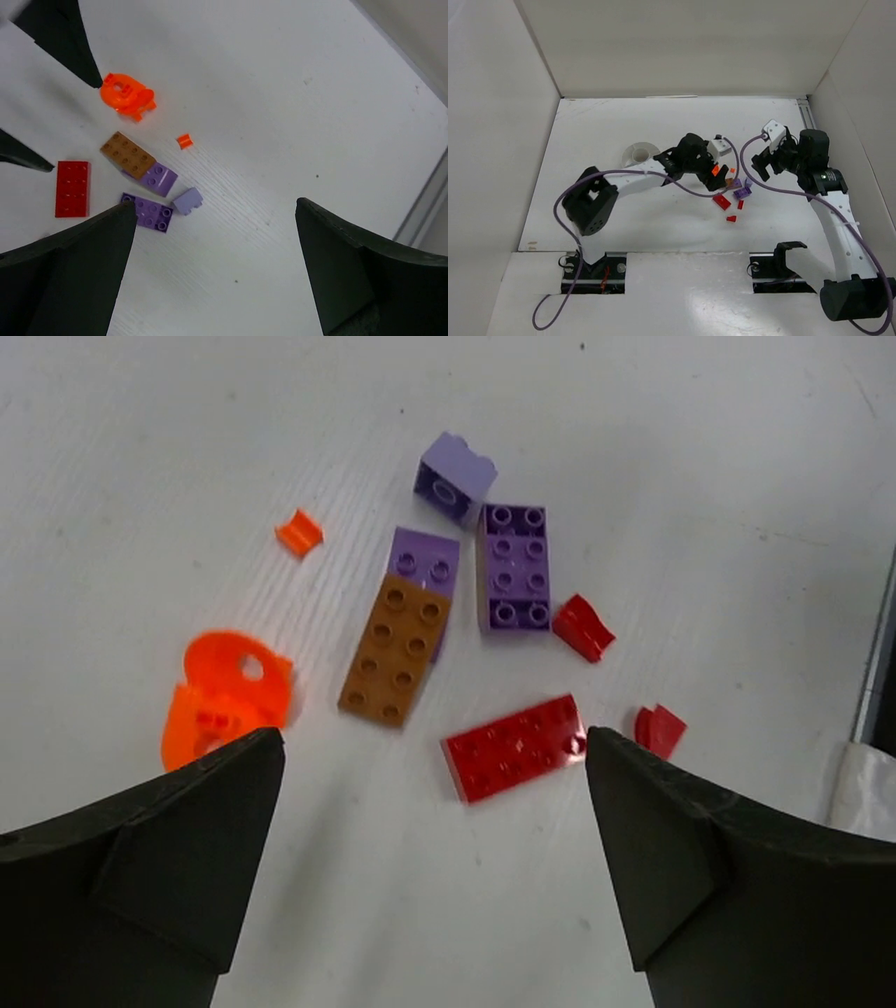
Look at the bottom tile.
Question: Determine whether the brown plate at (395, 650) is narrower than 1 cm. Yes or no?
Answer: no

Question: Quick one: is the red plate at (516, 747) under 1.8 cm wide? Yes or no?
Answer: no

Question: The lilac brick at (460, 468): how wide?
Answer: The lilac brick at (460, 468): about 3.4 cm.

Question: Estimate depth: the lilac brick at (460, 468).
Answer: 24.9 cm.

